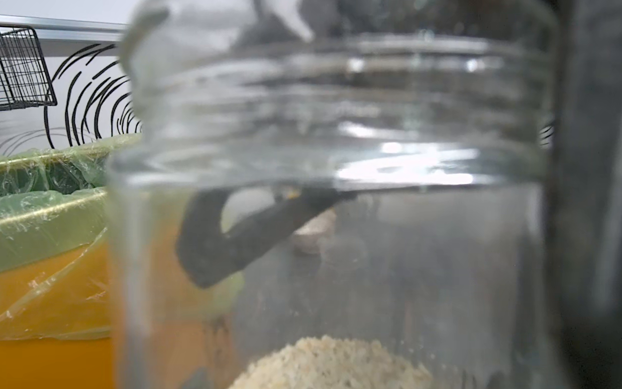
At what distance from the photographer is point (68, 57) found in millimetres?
623

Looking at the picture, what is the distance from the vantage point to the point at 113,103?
2.253 feet

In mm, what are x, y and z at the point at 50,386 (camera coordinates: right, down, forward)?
(-154, 107, 214)

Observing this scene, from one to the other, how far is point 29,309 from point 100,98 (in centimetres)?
58.8

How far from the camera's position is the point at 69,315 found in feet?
0.665

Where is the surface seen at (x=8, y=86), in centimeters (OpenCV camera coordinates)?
(-44.8, -15.1, 53.6)

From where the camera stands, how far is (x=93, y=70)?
655 millimetres

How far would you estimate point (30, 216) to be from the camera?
7.44 inches

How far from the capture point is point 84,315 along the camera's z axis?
0.207 m

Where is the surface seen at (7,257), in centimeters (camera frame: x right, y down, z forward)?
(-15.5, 3.0, 18.5)

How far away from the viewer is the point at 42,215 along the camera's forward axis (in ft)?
0.628

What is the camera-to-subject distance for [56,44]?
23.82 inches

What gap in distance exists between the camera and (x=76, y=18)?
2.006ft
